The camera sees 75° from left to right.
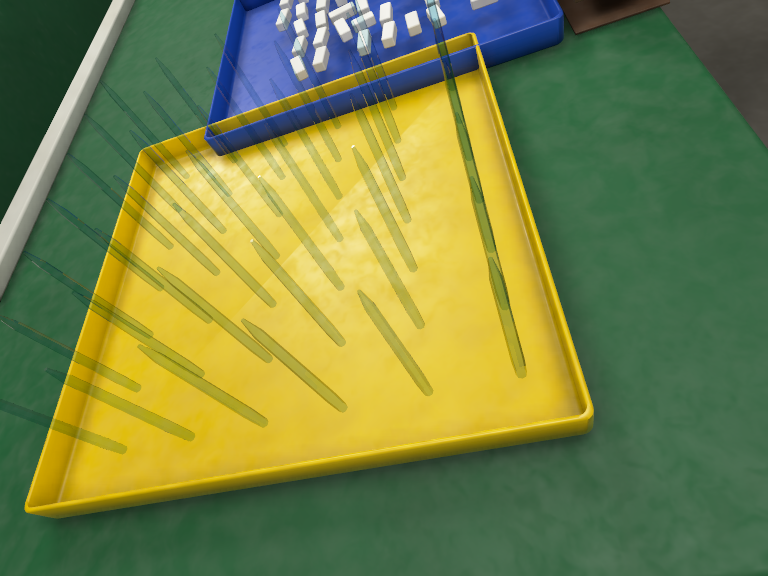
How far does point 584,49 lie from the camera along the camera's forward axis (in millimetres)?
995

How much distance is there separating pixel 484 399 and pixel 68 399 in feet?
2.35

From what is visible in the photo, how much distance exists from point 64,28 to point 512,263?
2360mm

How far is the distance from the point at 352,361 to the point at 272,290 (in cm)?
23.2

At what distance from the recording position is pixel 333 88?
1.13 m

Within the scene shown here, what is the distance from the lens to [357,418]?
0.72m

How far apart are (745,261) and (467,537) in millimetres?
512

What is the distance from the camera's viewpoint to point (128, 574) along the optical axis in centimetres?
71.7

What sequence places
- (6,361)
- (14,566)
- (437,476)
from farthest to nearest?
(6,361) → (14,566) → (437,476)

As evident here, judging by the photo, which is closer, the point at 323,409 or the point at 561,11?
the point at 323,409

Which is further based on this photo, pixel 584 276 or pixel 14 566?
pixel 14 566

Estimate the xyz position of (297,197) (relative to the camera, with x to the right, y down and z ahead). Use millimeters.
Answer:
(-177, -185, 1027)

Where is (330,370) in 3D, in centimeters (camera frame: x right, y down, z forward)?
(-8.3, 12.8, 78.0)

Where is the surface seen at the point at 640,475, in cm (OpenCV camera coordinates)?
(29.5, 21.6, 57.7)

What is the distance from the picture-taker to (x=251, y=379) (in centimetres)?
82.0

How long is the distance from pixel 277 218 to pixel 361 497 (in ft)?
1.88

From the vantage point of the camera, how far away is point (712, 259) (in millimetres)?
684

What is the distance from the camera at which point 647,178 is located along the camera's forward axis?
0.79 meters

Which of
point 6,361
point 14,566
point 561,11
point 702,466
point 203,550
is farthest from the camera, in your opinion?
point 6,361

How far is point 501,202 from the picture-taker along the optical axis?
33.33 inches

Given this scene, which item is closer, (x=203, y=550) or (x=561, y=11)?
(x=203, y=550)

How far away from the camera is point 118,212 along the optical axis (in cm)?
123.1

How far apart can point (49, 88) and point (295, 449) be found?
2.04 meters
